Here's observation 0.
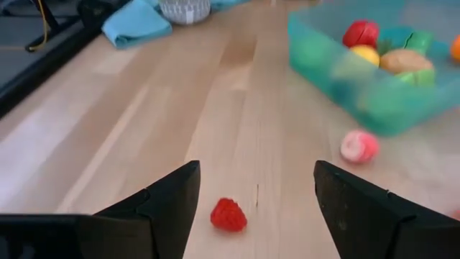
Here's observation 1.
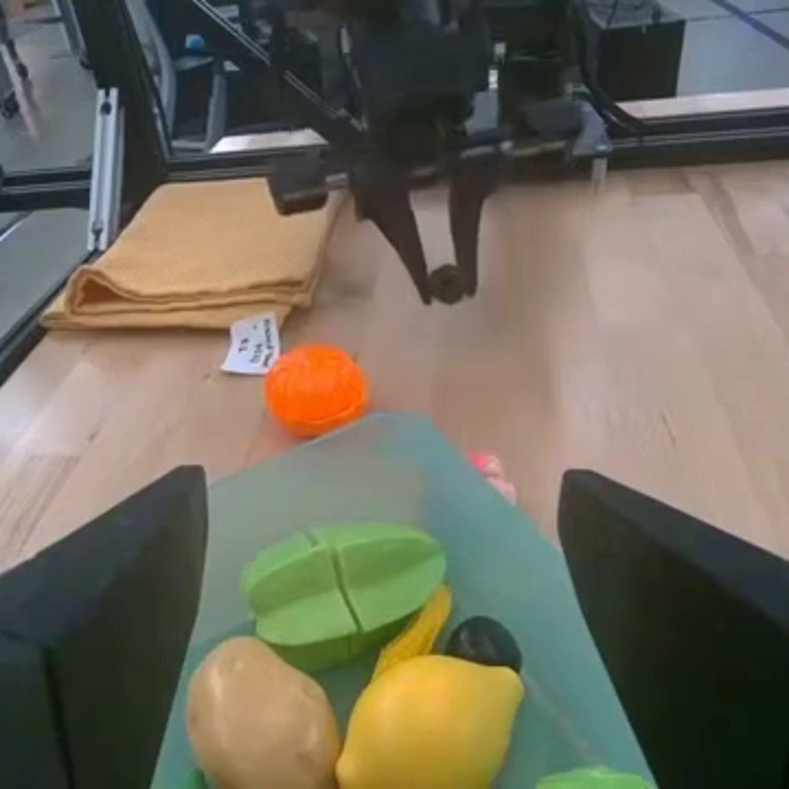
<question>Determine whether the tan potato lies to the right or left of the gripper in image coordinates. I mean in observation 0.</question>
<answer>right</answer>
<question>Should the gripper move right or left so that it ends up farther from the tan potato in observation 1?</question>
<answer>right</answer>
